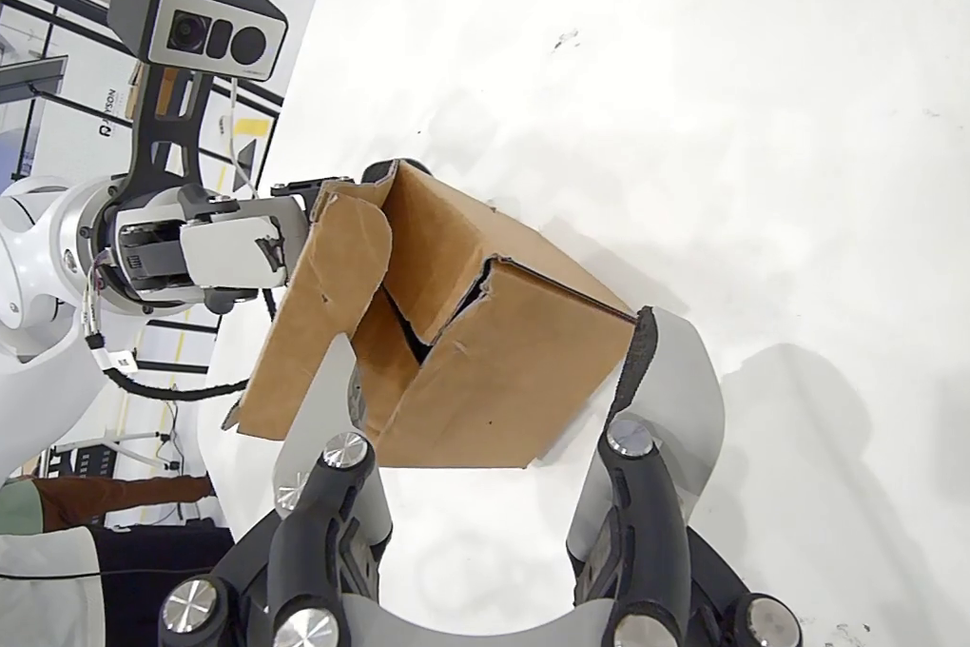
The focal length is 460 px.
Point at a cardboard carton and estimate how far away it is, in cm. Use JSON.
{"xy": [481, 336], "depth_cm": 14.3}
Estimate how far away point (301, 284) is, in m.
0.132
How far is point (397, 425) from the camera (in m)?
0.154
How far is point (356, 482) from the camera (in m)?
0.083
